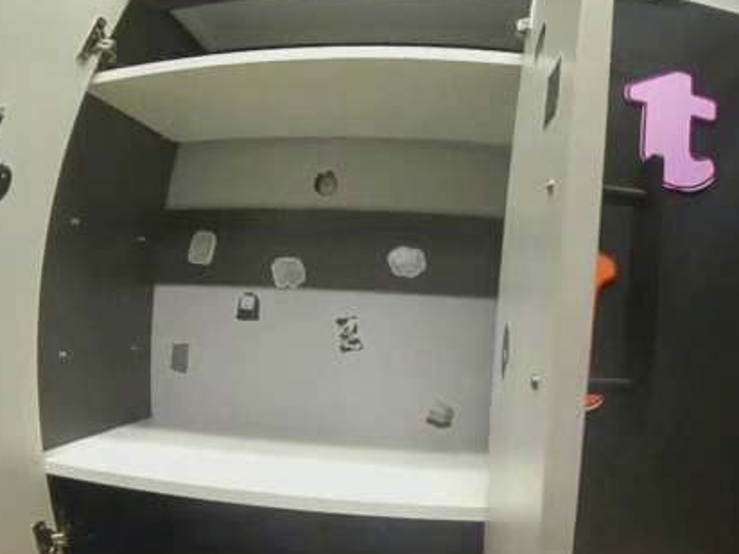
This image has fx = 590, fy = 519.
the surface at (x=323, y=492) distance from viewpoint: 0.467m
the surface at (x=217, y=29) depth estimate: 0.762m
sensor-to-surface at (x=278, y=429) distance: 0.780m
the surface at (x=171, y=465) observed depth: 0.537m
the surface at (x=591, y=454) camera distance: 0.885m
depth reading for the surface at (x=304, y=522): 0.833m
